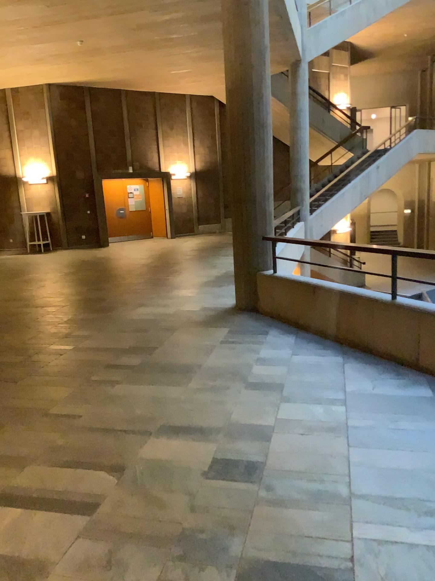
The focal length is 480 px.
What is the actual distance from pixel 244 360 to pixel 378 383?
1172 millimetres

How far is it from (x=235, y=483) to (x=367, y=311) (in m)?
2.38

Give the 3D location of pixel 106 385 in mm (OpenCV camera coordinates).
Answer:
(-891, 822, 3895)

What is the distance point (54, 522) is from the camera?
7.52 feet

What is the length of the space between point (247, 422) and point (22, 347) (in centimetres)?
283

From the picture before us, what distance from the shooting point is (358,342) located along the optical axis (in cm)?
447

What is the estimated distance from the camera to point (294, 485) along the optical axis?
247 centimetres

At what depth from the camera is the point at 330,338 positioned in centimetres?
480

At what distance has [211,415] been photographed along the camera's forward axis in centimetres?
330

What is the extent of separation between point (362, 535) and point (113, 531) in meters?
1.11

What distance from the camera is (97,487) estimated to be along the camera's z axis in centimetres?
254

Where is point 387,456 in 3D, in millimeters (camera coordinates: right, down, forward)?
(955, 960, 2689)

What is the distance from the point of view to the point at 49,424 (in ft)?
10.8

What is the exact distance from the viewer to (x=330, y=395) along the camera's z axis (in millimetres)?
3518

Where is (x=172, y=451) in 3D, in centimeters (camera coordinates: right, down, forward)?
(-26, 99, 286)

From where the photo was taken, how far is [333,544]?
2.04 metres

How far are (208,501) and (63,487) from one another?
0.79 m
